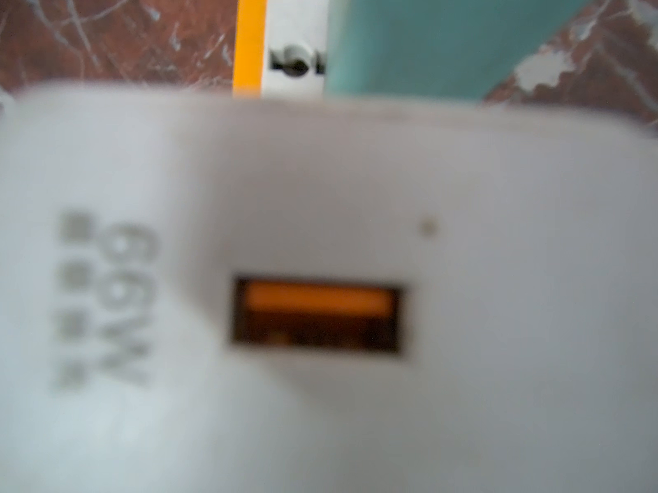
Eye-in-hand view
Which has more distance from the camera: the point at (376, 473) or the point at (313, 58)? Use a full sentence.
Of the point at (313, 58) and the point at (376, 473), the one farther from the camera is the point at (313, 58).
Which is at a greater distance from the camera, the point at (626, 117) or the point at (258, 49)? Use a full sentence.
For the point at (626, 117) versus the point at (258, 49), the deeper object is the point at (626, 117).
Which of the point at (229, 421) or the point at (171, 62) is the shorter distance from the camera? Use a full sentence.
Comparing how far the point at (229, 421) and the point at (171, 62) are from the camera, the nearer is the point at (229, 421).
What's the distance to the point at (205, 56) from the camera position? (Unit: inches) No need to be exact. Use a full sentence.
In camera coordinates, the point at (205, 56) has a depth of 4 inches.
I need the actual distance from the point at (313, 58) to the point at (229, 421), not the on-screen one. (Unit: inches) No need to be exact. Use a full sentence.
The actual distance between the point at (313, 58) and the point at (229, 421) is close to 3 inches.
